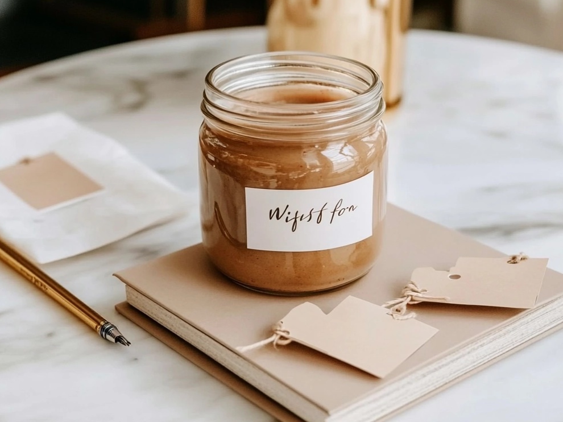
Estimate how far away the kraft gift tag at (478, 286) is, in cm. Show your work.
Opposite edges: (409, 279), (543, 282)
True size ≈ 6.0 cm
Size in pixels = √((543 - 409)² + (282 - 279)²) = 134 px
Focal length ≈ 1640 px
Depth = focal length × true size / size in pixels = 1640 × 6.0 / 134 = 73.4 cm
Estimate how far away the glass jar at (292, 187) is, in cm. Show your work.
Opposite edges: (292, 51), (292, 294)
True size ≈ 10.7 cm
Size in pixels = 294 - 51 = 243 px
Depth = focal length × true size / size in pixels = 1640 × 10.7 / 243 = 72.2 cm
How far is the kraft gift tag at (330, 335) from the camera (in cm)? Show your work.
Opposite edges: (238, 350), (437, 330)
True size ≈ 8.5 cm
Size in pixels = √((437 - 238)² + (350 - 330)²) = 200 px
Depth = focal length × true size / size in pixels = 1640 × 8.5 / 200 = 69.7 cm
